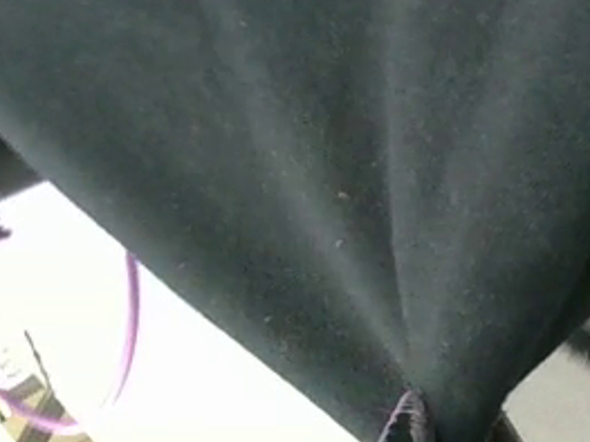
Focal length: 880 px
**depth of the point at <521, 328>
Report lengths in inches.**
roughly 5.3 inches

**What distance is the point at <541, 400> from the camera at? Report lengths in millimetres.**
roughly 273 millimetres

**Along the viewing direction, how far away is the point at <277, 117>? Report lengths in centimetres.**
roughly 19.0 centimetres

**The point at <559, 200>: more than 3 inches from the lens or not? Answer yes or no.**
yes

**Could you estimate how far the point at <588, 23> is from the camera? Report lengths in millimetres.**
roughly 139 millimetres

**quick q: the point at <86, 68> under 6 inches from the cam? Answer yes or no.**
no

